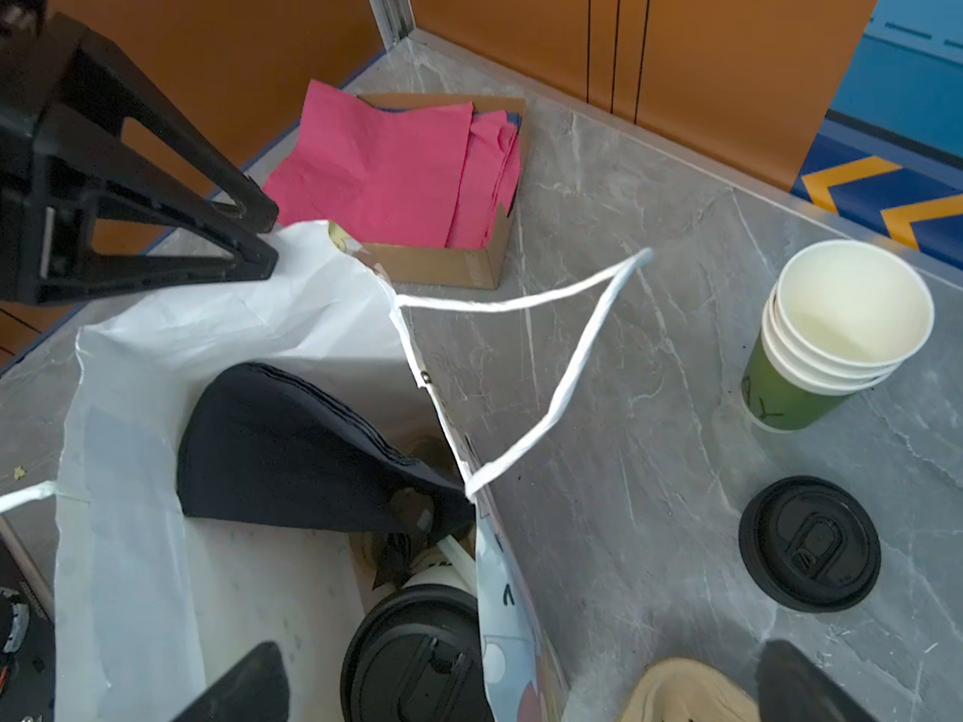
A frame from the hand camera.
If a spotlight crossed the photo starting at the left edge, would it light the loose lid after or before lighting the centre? after
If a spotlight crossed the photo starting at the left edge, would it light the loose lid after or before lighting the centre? after
